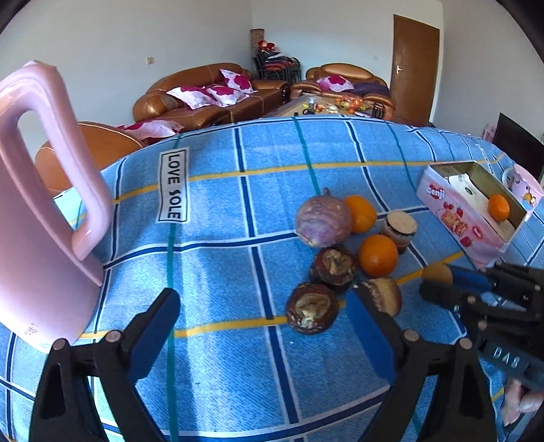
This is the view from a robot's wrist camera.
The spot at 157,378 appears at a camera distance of 10.4cm.
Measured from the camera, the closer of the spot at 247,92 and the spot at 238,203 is the spot at 238,203.
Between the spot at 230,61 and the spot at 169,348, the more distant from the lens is the spot at 230,61.
